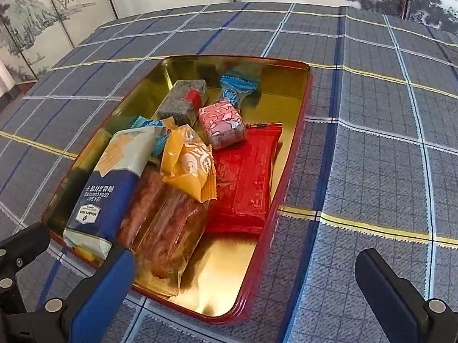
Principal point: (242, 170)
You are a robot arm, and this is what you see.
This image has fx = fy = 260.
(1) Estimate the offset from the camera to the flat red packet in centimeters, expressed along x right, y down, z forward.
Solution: (0.3, 0.4, 20.6)
